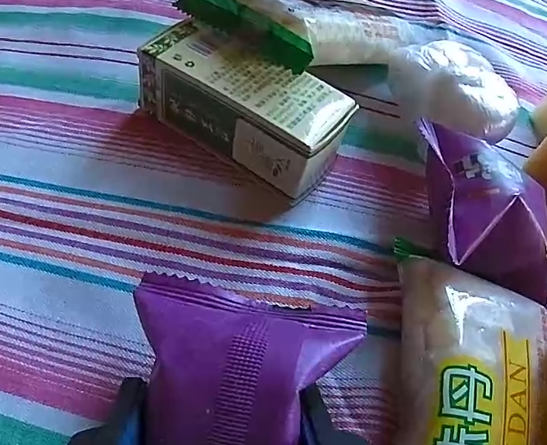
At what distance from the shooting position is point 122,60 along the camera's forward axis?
189 mm

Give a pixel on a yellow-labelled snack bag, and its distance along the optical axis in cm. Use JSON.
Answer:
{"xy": [472, 385], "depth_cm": 10.7}

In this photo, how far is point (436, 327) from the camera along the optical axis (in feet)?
0.394

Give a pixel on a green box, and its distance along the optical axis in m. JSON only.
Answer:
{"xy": [247, 111], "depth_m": 0.141}

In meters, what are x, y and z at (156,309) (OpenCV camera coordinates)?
(-0.027, 0.020, 0.106)

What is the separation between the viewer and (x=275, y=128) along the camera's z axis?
139mm

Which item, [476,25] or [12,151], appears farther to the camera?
[476,25]

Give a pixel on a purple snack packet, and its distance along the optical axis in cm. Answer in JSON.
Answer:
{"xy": [232, 393], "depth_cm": 9.5}

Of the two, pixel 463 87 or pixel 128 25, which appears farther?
pixel 128 25

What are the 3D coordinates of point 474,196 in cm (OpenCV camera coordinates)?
(6.0, -0.9, 13.3)

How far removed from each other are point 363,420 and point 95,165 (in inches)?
4.71

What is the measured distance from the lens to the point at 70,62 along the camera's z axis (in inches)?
7.27

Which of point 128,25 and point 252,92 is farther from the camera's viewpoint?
point 128,25

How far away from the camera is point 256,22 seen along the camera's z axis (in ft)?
0.478

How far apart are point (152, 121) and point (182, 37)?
3.4cm

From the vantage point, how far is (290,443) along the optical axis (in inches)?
3.66

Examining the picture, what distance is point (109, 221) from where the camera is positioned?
0.144m

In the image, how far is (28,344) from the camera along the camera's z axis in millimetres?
118

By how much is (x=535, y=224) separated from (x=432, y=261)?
0.124ft

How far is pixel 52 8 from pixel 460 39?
0.704ft
